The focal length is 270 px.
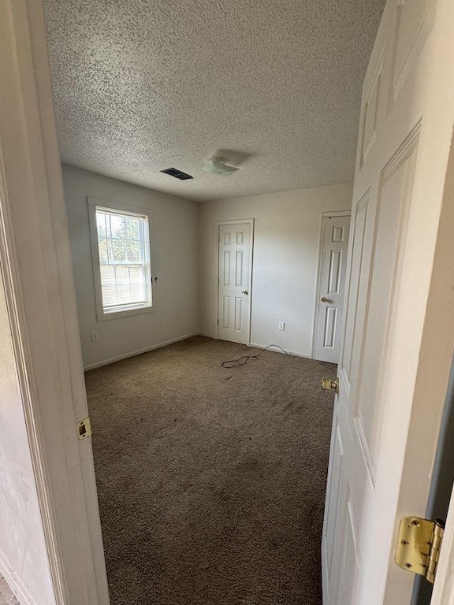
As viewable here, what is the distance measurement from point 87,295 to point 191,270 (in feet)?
6.20

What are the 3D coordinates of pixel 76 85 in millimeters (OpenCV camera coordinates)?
(-906, -1304, 1666)

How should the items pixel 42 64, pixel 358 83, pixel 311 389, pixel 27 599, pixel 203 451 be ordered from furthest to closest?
pixel 311 389, pixel 203 451, pixel 358 83, pixel 27 599, pixel 42 64

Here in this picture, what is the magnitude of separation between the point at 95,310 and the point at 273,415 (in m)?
2.54

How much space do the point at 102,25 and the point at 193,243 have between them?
3.52m

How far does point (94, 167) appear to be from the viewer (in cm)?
309

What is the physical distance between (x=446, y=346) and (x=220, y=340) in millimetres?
4480

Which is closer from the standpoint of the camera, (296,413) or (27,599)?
(27,599)

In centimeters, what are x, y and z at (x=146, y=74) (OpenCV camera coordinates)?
(-45, -128, 155)

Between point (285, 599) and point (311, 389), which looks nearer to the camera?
point (285, 599)

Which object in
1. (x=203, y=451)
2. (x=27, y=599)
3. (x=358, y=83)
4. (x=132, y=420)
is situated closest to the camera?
(x=27, y=599)

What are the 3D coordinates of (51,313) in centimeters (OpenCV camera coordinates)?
(-44, 3, 68)

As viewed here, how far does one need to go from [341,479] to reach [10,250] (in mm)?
1175

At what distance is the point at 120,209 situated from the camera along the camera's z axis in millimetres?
3623

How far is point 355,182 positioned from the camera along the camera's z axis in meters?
1.10

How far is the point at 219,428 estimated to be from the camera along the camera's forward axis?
226 cm

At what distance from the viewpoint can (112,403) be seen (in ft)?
8.68

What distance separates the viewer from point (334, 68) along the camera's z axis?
1461mm

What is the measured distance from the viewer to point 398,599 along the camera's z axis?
399 mm

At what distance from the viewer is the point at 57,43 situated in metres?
1.34

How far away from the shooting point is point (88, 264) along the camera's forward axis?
3.32m

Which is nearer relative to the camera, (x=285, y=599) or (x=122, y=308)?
(x=285, y=599)

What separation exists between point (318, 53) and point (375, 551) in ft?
6.33
